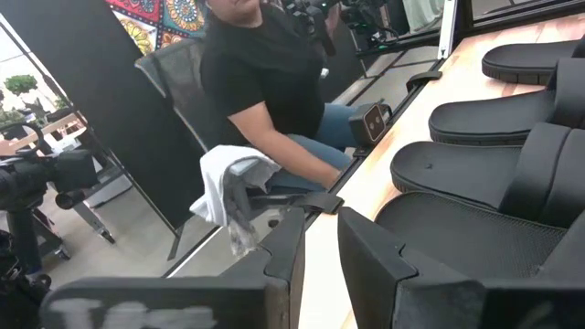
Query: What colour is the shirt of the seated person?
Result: The seated person's shirt is black.
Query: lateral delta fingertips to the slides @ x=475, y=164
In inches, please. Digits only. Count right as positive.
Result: 6.5
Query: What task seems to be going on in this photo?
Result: Handling or arranging footwear
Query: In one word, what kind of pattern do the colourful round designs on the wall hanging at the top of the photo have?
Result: Floral
